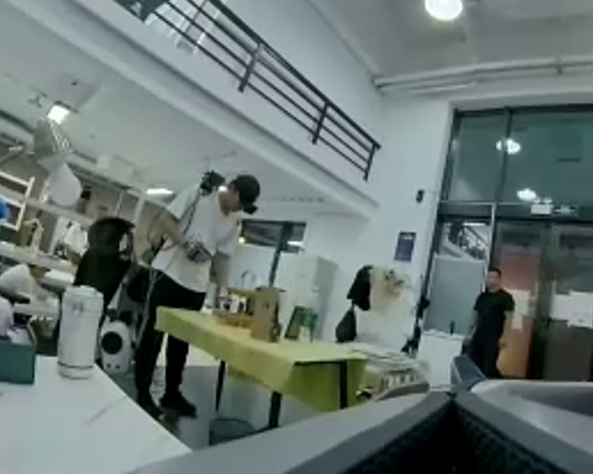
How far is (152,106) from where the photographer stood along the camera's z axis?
3.392 metres

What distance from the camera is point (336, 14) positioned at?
14.835 ft

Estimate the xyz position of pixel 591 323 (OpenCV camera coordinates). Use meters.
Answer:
(3.325, 1.105, 2.987)

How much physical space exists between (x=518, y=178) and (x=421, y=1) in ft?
9.719

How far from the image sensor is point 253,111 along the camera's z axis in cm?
368.6

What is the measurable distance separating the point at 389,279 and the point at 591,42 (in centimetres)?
447.5

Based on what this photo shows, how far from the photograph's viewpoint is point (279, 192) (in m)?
5.306

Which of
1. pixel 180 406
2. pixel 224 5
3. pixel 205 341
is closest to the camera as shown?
pixel 205 341

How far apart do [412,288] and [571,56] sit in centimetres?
392.8

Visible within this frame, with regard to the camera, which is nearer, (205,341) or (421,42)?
(205,341)

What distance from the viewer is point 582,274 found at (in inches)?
125.15

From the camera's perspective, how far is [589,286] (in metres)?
3.091

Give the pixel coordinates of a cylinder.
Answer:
(81, 327)

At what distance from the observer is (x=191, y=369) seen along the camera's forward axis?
3556mm

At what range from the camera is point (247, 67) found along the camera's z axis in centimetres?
385.0

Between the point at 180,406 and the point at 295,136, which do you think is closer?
the point at 180,406

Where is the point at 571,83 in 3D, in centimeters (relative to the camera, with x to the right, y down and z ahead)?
(354.6, -218.7, 343.8)

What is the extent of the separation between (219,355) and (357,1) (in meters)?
4.993
